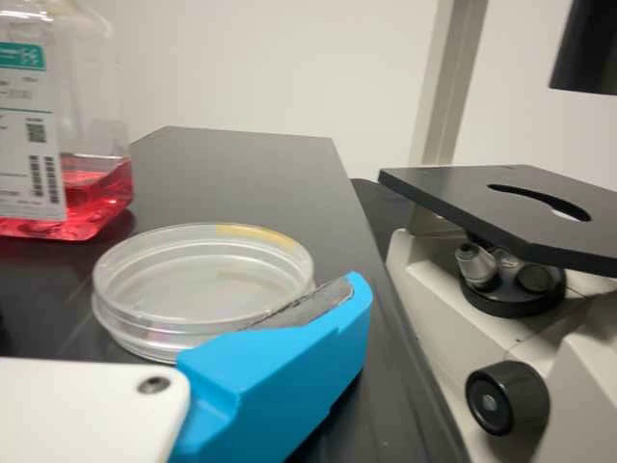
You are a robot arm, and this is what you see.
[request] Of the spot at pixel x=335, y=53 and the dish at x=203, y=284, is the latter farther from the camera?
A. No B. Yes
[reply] A.
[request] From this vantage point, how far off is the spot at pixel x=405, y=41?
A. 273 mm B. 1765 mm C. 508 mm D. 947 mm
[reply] D.
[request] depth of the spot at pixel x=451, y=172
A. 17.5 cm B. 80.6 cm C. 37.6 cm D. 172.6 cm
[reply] C.
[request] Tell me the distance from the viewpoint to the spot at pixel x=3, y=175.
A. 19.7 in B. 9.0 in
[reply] B.
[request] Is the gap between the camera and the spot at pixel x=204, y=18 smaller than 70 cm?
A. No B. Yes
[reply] A.
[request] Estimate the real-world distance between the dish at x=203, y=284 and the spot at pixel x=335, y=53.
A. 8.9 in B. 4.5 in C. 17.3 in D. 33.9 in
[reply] D.
